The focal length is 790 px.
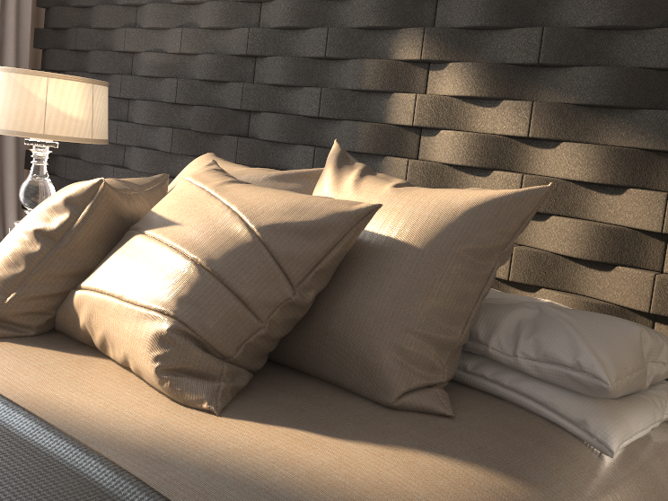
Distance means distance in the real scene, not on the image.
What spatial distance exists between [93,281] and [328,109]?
3.90ft

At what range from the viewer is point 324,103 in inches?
103

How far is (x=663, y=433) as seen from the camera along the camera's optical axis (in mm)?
1723

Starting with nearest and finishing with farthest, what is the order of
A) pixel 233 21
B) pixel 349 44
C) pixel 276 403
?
pixel 276 403
pixel 349 44
pixel 233 21

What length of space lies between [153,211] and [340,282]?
0.44 meters

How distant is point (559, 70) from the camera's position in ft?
6.84

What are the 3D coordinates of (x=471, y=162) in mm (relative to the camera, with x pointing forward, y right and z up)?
(2239, 395, 251)

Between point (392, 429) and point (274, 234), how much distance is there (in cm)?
43

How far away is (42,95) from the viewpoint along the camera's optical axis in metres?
2.73

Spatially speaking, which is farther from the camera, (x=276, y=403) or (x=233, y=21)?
(x=233, y=21)

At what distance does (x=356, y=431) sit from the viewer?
1.40 metres

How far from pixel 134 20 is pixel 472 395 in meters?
2.47

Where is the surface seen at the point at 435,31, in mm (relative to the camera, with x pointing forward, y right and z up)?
(2317, 304, 650)

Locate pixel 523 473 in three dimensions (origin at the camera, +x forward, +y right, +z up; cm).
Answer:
(136, 33, -39)

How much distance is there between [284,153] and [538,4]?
3.50 feet

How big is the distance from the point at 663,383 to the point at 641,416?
222 millimetres

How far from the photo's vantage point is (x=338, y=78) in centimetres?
264

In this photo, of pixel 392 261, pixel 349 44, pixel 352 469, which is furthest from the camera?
pixel 349 44

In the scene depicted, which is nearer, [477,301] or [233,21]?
[477,301]

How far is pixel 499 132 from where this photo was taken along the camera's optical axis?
7.21 ft

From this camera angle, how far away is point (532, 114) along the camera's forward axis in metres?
2.10

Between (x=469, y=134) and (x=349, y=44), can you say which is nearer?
(x=469, y=134)

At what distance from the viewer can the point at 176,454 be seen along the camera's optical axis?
4.06ft
